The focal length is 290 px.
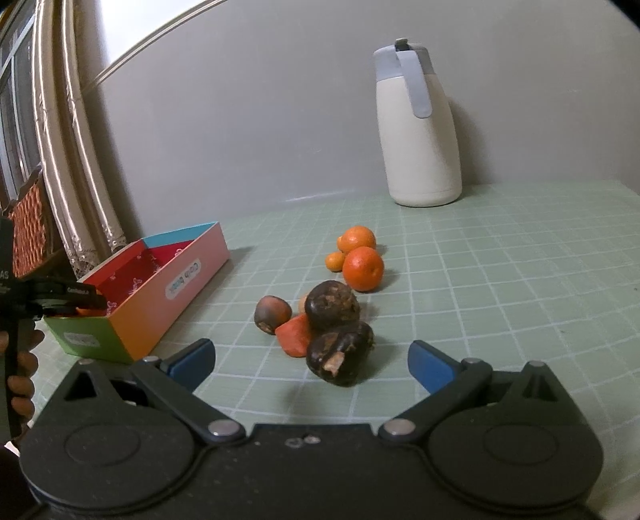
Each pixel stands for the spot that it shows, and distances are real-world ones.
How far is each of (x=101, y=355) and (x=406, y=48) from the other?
558mm

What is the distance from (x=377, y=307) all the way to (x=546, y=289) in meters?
0.156

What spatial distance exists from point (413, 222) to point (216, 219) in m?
0.496

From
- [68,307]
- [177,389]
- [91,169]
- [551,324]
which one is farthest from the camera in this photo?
[91,169]

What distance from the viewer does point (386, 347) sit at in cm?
20.3

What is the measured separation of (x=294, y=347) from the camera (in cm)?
21.4

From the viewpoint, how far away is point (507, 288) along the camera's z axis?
22.2 cm

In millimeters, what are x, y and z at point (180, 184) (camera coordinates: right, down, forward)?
(-339, -226, 695)

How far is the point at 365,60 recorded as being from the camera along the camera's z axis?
462mm

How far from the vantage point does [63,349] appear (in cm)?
27.3

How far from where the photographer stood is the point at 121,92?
605 millimetres

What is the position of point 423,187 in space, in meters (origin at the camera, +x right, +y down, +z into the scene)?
(0.171, -0.130, 0.427)

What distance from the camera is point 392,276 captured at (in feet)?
0.946

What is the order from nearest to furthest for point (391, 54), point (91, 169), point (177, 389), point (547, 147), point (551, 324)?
point (177, 389), point (551, 324), point (391, 54), point (547, 147), point (91, 169)

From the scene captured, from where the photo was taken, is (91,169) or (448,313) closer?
(448,313)

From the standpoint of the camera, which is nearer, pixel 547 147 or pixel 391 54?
pixel 391 54

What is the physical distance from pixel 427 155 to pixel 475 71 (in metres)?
0.248

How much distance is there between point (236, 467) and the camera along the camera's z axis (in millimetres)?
44

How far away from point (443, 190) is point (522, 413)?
0.435 meters

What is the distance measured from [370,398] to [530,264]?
8.39 inches

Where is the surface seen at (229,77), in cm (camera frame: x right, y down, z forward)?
(-18.0, -42.5, 53.7)

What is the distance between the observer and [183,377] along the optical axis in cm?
9.8

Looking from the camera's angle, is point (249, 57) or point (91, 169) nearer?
point (249, 57)
